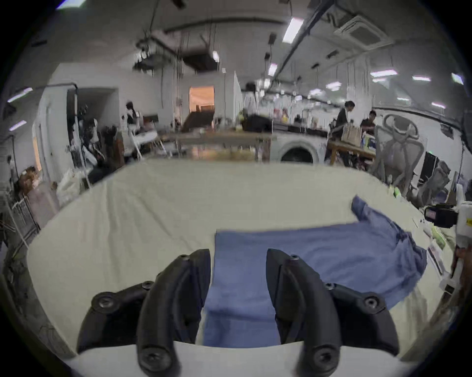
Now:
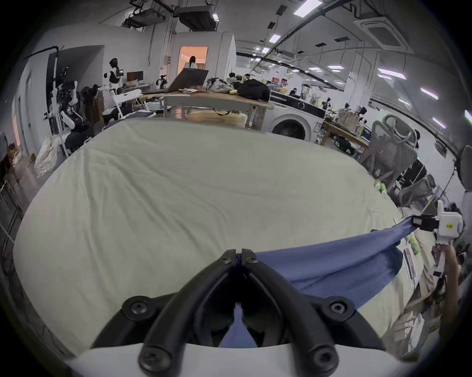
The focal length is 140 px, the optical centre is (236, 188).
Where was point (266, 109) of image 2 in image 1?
[271, 140]
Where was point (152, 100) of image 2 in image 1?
[168, 142]
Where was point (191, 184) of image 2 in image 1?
[199, 210]
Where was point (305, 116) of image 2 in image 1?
[309, 141]
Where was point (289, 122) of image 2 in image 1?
[297, 150]
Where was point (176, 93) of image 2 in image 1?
[188, 135]
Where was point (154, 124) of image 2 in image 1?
[170, 162]
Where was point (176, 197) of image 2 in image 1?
[185, 220]
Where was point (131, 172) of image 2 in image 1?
[148, 201]
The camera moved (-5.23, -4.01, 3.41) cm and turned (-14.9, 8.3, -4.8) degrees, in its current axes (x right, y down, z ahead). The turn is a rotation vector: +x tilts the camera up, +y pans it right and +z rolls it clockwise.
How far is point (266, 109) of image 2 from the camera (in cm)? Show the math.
Same point in image 1: (271, 140)
Lens distortion: too large to triangulate
Estimated depth ≈ 104.7 cm
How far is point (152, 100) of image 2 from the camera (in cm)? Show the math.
Same point in image 1: (168, 142)
Lens distortion: too large to triangulate
Estimated depth ≈ 257.5 cm
